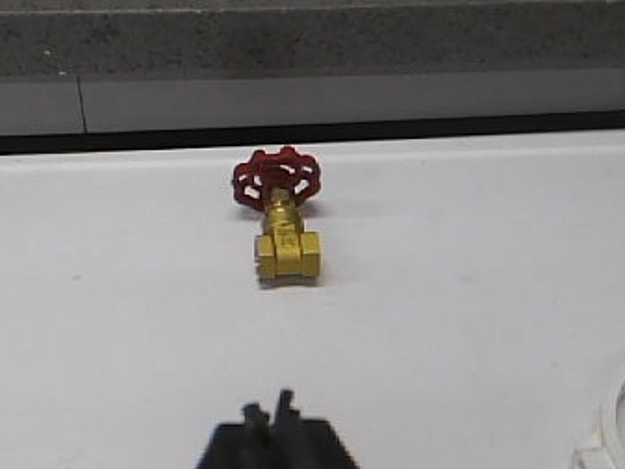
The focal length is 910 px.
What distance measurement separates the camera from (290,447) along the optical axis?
112 millimetres

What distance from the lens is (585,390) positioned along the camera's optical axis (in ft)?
1.47

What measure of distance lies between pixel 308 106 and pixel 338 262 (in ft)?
0.42

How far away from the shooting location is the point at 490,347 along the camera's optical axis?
0.47m

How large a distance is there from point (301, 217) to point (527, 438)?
6.60 inches

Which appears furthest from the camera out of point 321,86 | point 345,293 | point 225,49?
point 321,86

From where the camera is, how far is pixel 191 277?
496mm

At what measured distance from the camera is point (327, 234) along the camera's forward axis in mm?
528

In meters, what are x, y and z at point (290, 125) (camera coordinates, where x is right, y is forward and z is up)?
(-0.015, 0.600, 0.072)

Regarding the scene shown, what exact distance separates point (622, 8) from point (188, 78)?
261 millimetres

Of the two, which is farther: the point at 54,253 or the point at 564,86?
the point at 564,86

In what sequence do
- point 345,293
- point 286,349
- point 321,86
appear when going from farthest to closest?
1. point 321,86
2. point 345,293
3. point 286,349

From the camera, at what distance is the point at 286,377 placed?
44.3cm

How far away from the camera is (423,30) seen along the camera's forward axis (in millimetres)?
546

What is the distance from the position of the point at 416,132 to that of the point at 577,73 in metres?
0.11

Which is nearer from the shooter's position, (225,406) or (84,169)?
(225,406)

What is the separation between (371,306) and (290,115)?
16.7 cm

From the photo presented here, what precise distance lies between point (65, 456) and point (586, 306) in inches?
10.96

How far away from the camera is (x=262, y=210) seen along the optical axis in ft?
1.75

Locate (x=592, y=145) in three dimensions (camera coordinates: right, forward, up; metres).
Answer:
(0.182, 0.607, 0.057)

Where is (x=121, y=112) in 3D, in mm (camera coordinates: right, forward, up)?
(-121, 575, 78)

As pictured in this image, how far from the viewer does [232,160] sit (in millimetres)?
582

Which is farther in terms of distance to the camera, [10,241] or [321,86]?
[321,86]
